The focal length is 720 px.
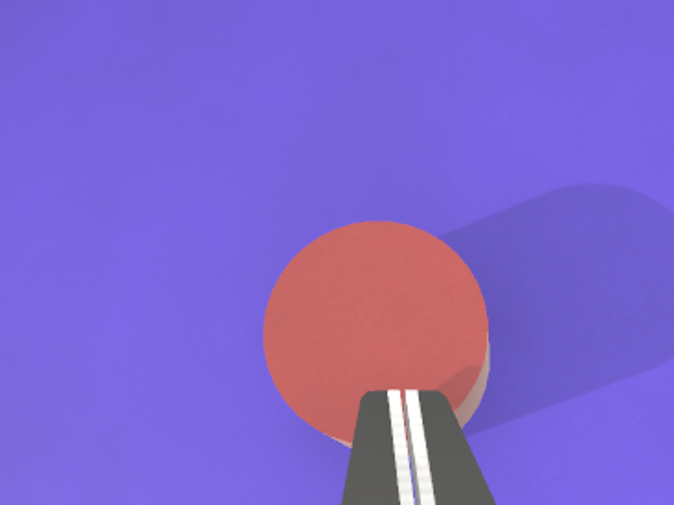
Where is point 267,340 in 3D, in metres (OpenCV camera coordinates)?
(-0.012, 0.015, 0.123)

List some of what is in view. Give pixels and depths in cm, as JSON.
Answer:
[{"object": "cylinder", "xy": [375, 325], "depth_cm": 12.0}]

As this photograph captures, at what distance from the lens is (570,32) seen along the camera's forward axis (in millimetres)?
158

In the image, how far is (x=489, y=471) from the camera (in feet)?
0.43

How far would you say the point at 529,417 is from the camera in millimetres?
133

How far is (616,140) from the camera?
0.483 feet

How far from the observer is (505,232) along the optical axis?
0.14 metres

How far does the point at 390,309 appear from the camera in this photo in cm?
12.1

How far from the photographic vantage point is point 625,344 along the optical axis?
134 millimetres

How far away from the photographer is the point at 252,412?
14.3 centimetres

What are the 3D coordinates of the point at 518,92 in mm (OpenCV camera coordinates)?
(39, -35, 155)
